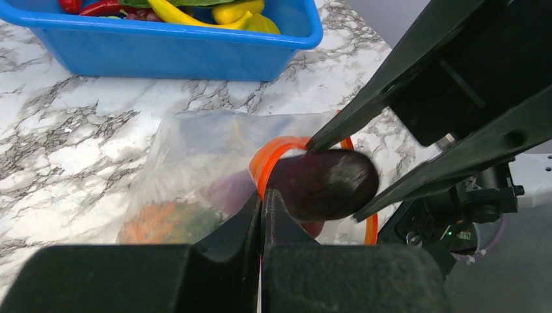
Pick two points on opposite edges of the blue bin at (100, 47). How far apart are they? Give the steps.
Physical size ≈ 35.2 cm
Edges: (41, 40), (320, 40)
Size in pixels = 320 − 41 = 279 px
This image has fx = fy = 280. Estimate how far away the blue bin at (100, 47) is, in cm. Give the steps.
Distance from the camera = focal length × physical size ÷ size in pixels = 280 × 35.2 ÷ 279 = 35.3 cm
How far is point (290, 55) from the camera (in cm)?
43.8
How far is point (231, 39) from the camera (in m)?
0.36
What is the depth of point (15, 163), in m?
0.34
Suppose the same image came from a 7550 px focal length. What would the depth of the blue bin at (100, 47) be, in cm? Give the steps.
Distance from the camera = focal length × physical size ÷ size in pixels = 7550 × 35.2 ÷ 279 = 952.5 cm
